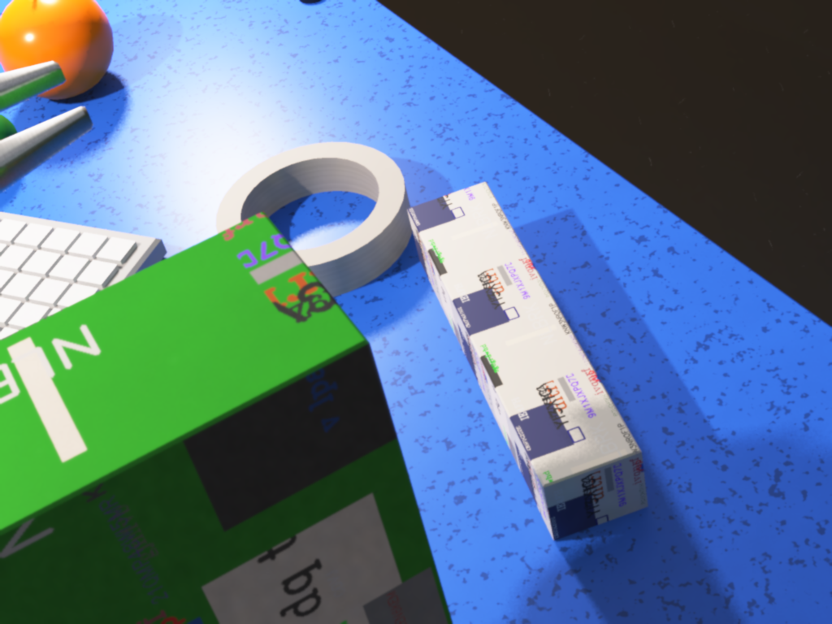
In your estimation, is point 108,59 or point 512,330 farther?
point 108,59

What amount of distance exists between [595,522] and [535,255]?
0.177 metres

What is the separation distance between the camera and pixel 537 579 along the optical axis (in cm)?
58.1

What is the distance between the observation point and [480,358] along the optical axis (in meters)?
0.626

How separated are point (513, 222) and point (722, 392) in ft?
0.539

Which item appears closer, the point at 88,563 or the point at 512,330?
the point at 88,563

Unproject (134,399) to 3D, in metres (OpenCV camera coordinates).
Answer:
(-0.064, 0.020, 0.320)

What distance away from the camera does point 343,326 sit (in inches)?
12.78

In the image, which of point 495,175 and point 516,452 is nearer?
point 516,452

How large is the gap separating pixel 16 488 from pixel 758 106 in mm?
1735

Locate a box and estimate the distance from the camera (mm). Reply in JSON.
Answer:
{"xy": [529, 364], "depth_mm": 617}

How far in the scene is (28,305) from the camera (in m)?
0.744

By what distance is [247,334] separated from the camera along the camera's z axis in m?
0.329

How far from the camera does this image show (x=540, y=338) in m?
0.627

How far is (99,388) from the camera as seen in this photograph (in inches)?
12.78

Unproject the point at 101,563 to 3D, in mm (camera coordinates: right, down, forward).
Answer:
(-71, 57, 318)

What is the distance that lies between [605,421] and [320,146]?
276mm

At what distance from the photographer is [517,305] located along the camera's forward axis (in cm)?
64.5
